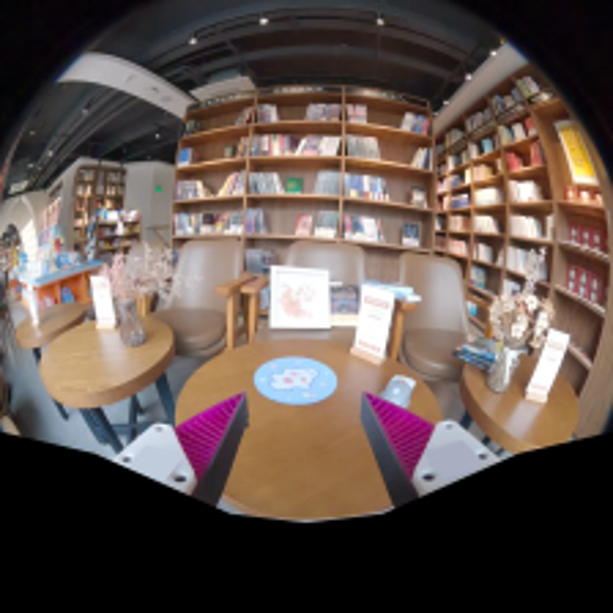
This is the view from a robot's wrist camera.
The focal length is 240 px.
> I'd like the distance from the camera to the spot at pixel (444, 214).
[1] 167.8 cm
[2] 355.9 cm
[2]
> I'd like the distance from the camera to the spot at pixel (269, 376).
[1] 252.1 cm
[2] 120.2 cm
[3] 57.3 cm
[3]
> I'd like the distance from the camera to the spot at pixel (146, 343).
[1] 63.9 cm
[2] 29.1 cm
[1]
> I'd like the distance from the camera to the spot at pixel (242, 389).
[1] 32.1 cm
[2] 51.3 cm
[2]
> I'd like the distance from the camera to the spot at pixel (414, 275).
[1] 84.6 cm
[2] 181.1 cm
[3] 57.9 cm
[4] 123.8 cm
[4]
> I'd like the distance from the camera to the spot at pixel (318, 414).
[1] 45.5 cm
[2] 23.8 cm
[1]
